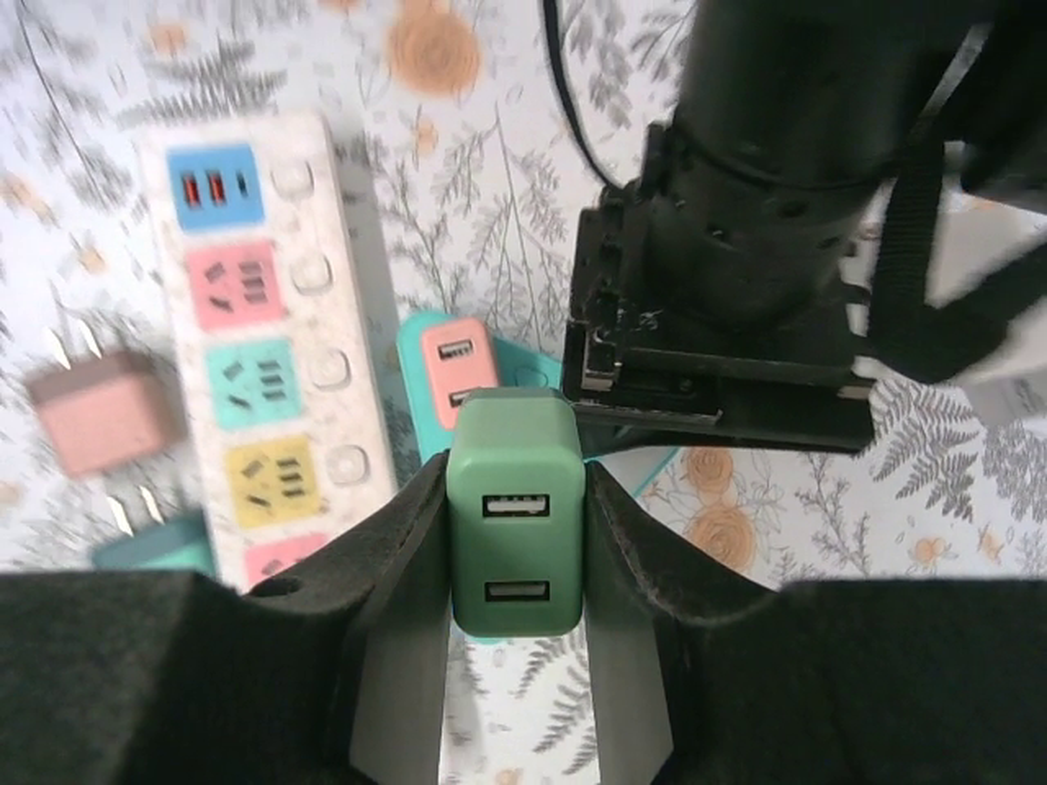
If this photo were rotated 90 degrees clockwise, would the white power strip be below or above the plug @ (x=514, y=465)? Answer: above
If you sort the plug and the socket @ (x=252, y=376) by x ascending, which is at index 0, the plug or the socket? Answer: the socket
Imagine arms parked at each side of the frame. Which arm, left or right, would need to stretch less to reach the white power strip? Answer: left
If a torch held at the camera lights two identical objects, which ends up lit more weakly, the white power strip or the plug? Answer: the white power strip
If a cord tied at the lens exactly reached the plug, would it be too short for the socket? Answer: yes
If only the left half of the picture were kept, would the socket be cropped out? Answer: no
